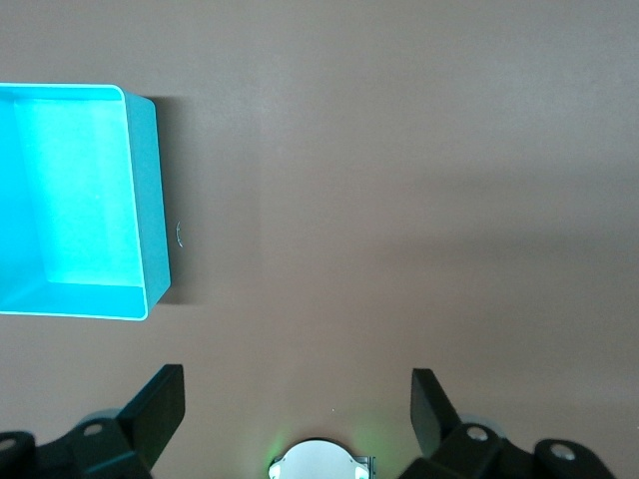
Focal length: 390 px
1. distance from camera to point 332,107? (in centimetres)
approx. 56.8 centimetres
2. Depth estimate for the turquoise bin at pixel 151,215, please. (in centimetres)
approx. 58.1 centimetres
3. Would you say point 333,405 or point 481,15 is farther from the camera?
point 333,405
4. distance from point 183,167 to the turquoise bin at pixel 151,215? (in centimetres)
approx. 8.9 centimetres
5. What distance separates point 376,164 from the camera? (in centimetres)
approx. 58.6 centimetres
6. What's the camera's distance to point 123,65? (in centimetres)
approx. 56.8 centimetres
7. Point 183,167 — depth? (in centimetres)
approx. 60.3 centimetres
